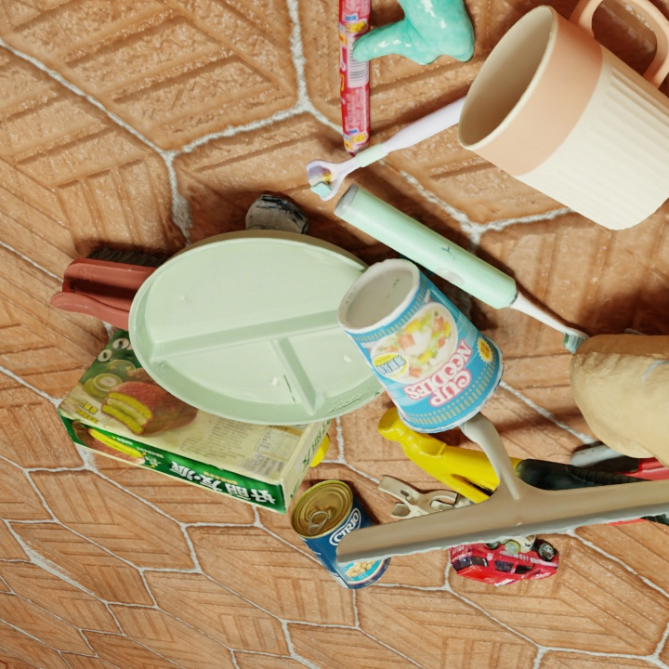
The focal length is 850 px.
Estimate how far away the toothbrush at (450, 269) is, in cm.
62.7
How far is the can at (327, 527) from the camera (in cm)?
96.0
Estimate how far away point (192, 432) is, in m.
0.804
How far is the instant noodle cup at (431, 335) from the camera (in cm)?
64.7
